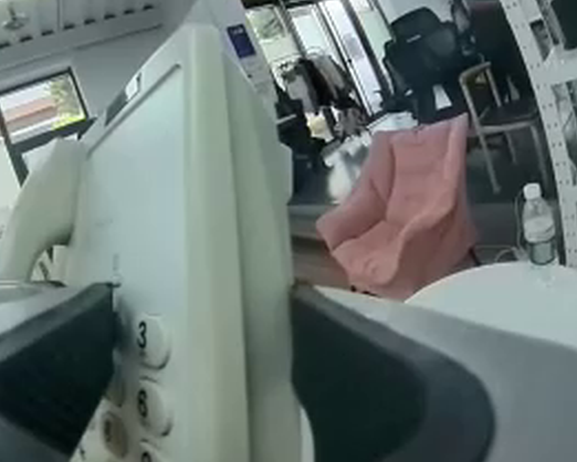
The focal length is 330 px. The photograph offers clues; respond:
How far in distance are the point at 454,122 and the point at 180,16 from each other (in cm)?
303.5

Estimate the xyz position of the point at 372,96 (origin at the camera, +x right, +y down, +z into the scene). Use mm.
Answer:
(1609, -2324, 5740)

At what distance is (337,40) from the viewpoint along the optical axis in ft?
17.13

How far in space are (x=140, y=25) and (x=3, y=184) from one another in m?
2.37

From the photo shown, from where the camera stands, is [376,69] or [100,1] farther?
[376,69]

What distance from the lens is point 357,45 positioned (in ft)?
18.13

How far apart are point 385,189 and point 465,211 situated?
0.49 metres

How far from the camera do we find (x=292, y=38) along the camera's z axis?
4.63 meters

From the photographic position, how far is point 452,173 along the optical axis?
57.11 inches

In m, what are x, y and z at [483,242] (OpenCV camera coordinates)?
(1.143, 0.114, 1.977)

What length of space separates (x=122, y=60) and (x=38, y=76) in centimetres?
98.1

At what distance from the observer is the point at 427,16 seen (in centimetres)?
181.4

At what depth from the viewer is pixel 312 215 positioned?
10.193 feet

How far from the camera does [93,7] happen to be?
232.1 centimetres

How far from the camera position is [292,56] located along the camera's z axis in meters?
4.56

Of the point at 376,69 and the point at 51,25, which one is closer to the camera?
the point at 51,25

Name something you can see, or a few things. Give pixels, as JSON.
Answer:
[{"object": "keypad", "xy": [129, 456]}]
